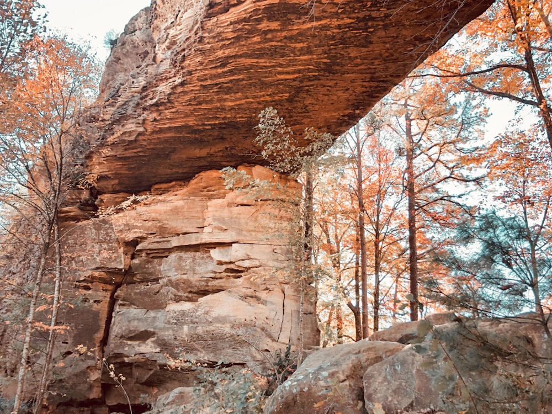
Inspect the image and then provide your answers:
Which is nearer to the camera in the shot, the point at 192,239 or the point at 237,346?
the point at 237,346

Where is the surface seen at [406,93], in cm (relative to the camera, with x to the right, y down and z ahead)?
(449, -392, 1095)

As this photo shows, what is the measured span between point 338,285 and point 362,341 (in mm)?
1979

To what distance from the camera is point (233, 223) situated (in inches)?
355

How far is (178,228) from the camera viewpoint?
9289mm

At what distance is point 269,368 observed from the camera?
7.09 m

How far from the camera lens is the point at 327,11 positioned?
5.19 meters

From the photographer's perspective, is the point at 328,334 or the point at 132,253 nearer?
the point at 328,334

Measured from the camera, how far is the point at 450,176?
1030cm

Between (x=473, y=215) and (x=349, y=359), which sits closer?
(x=473, y=215)

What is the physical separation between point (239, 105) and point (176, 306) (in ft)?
17.7

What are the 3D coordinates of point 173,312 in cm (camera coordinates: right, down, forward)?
(-269, 276, 835)

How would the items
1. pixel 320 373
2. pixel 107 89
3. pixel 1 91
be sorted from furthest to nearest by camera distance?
pixel 107 89
pixel 1 91
pixel 320 373

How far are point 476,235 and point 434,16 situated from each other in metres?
4.21

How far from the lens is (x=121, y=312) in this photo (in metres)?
8.67

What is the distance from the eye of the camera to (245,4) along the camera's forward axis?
5.52 metres

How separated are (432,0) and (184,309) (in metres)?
8.31

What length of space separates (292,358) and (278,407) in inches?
123

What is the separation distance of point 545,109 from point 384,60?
2721 millimetres

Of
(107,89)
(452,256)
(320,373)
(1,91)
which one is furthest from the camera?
(107,89)

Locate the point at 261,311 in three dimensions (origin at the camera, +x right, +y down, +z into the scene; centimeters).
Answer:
(-35, 262, 802)

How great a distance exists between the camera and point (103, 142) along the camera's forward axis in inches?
358

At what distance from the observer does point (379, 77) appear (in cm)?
651
